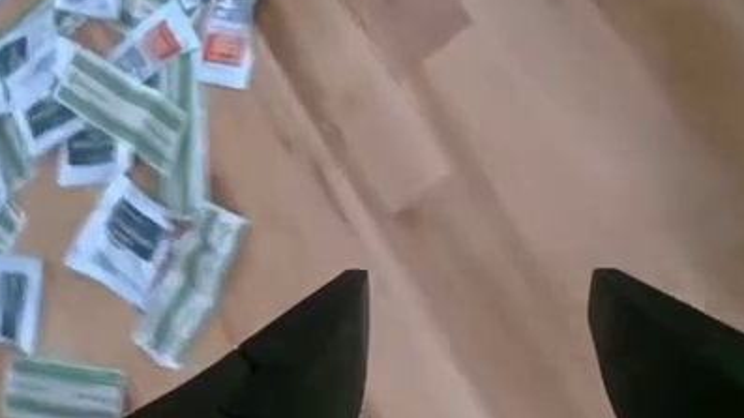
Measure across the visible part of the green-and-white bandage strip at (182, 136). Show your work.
True size ≈ 8.2 cm
Opposite edges: (182, 57), (182, 214)
Size in pixels = 214 − 57 = 157 px
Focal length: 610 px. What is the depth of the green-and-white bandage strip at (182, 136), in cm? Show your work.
Depth = focal length × true size / size in pixels = 610 × 8.2 / 157 = 31.9 cm
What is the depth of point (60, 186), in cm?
33.5
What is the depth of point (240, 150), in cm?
29.9
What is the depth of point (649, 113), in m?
0.238
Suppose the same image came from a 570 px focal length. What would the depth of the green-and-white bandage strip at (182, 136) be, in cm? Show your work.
Depth = focal length × true size / size in pixels = 570 × 8.2 / 157 = 29.8 cm
